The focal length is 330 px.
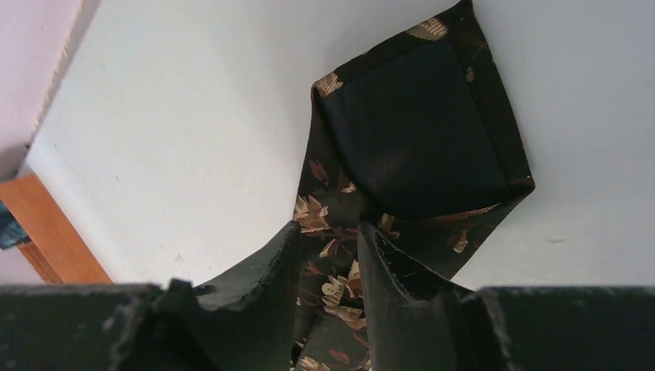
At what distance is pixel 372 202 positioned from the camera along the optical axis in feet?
0.43

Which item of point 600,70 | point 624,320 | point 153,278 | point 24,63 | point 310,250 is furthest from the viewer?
point 153,278

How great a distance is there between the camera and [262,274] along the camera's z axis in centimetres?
8.5

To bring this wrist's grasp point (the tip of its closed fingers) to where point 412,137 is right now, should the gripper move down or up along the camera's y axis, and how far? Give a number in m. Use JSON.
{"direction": "up", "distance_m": 0.034}

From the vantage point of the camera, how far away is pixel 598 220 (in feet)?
0.32

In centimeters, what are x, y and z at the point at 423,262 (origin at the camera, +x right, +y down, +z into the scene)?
(3.8, 3.1, 13.4)

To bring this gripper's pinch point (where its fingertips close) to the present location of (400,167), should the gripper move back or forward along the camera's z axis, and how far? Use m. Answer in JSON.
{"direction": "back", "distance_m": 0.030}

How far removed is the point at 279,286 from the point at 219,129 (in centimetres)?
12.6

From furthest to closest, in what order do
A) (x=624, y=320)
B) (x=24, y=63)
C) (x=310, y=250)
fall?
(x=24, y=63) > (x=310, y=250) > (x=624, y=320)

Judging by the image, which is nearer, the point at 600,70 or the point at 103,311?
the point at 103,311

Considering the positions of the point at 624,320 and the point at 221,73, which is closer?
the point at 624,320

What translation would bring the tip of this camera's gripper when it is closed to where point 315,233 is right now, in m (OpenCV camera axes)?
(-0.006, 0.004, 0.004)

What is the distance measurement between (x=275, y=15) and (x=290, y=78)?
0.02m

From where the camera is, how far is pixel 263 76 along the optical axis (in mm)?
146

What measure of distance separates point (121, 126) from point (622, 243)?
0.29 metres

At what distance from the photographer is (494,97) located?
9.7 cm

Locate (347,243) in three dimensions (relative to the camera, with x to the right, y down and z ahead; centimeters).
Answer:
(0.7, 2.6, 14.9)

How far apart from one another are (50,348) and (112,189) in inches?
13.65

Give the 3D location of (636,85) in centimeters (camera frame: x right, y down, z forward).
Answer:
(7.5, -2.5, 8.0)

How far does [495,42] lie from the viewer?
0.303 ft

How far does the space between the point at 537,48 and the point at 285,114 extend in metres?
0.10

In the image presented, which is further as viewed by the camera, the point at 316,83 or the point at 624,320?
the point at 316,83

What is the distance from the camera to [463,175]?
0.11 m

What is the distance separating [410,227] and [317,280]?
58mm

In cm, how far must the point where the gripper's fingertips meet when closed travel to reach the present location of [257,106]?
6.5

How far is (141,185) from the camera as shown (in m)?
0.28

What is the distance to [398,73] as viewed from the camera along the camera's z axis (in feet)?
0.35
